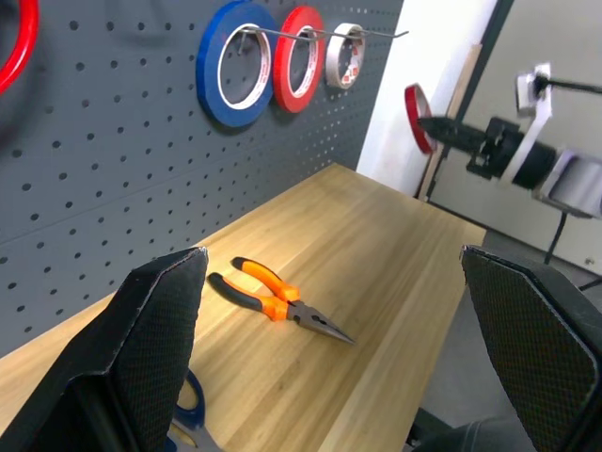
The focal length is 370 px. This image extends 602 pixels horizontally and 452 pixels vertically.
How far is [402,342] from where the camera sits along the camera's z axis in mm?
387

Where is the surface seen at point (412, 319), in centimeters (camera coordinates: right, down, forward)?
(12.8, 10.5, 41.7)

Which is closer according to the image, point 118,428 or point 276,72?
point 118,428

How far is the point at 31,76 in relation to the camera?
216mm

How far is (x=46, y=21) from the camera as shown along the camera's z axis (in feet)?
0.68

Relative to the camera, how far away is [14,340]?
0.959 feet

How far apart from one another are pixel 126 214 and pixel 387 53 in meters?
0.57

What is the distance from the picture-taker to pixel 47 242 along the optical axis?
27.6 cm

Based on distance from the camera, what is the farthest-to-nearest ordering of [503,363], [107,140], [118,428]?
1. [107,140]
2. [503,363]
3. [118,428]

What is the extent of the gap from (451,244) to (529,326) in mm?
524

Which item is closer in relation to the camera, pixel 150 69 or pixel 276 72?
pixel 150 69

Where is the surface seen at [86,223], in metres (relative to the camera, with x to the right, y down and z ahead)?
(-0.172, -0.002, 0.298)

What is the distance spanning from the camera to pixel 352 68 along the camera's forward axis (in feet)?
1.82

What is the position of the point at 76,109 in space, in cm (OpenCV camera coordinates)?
(-15.0, -7.9, 24.8)

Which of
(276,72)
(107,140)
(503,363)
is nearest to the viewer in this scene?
(503,363)

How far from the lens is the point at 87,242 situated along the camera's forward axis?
30.6 centimetres

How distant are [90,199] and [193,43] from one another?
152 mm

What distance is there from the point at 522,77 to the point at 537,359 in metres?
0.37

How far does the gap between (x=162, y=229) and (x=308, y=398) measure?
0.22 metres

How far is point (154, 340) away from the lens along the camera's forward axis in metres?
0.07

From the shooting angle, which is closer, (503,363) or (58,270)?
(503,363)

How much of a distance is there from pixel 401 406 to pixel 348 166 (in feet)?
1.73

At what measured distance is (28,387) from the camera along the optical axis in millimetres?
276
